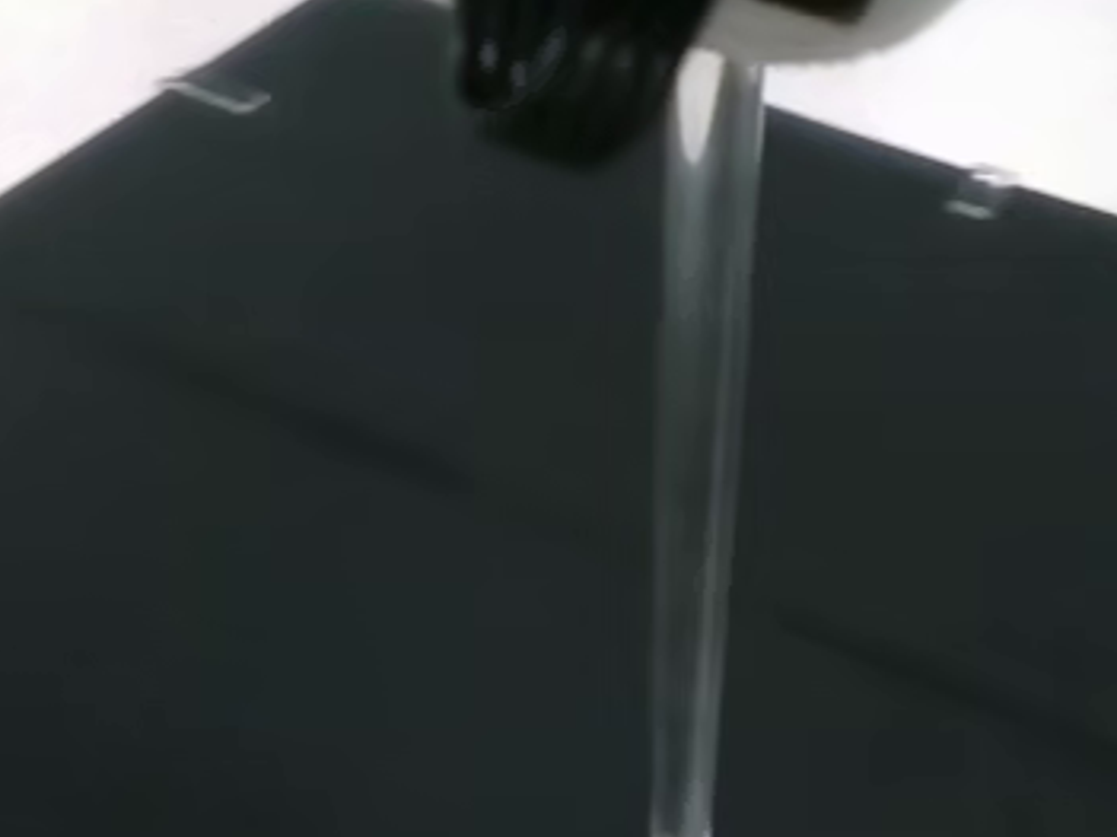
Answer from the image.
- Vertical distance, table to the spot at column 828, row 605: 0mm.
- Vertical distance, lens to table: 435mm.
